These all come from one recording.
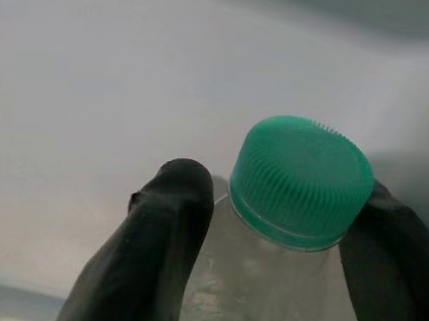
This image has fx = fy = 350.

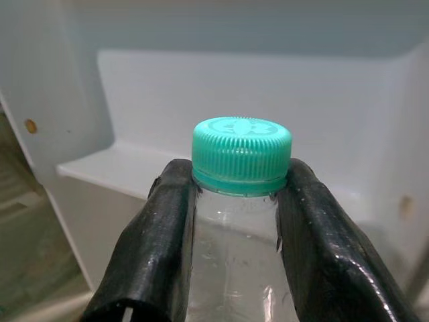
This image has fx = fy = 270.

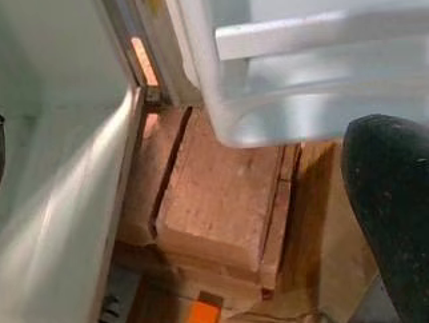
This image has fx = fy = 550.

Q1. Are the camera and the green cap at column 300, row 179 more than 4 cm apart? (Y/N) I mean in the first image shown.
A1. Y

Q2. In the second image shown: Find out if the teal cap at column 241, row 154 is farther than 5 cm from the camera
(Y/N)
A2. Y

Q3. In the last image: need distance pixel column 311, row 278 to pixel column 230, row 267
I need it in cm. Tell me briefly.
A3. Approximately 10.2 cm.

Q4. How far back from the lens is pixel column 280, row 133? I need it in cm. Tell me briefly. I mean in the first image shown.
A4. Roughly 8.2 cm from the viewpoint.

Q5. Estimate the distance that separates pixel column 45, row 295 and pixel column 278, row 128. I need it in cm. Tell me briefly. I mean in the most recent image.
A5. Around 21.9 cm.

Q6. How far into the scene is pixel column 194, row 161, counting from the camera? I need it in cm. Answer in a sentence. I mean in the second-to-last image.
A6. The depth is 8.2 cm.

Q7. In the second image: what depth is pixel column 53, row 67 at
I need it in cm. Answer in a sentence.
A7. Its depth is about 27.8 cm.

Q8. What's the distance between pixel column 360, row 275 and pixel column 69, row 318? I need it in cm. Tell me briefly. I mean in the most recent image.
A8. About 35.3 cm apart.

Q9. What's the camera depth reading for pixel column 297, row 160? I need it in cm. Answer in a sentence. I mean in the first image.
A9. That's 7.7 cm.

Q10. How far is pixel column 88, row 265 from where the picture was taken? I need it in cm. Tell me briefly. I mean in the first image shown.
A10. About 6.2 cm from the camera.

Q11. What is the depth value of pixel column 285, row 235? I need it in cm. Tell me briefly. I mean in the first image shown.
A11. Maybe 7.6 cm.

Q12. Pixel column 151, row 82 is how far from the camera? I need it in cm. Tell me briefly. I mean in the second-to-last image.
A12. Roughly 27.6 cm.

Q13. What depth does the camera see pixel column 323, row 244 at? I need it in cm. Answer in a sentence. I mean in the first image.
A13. Its depth is about 7.9 cm.

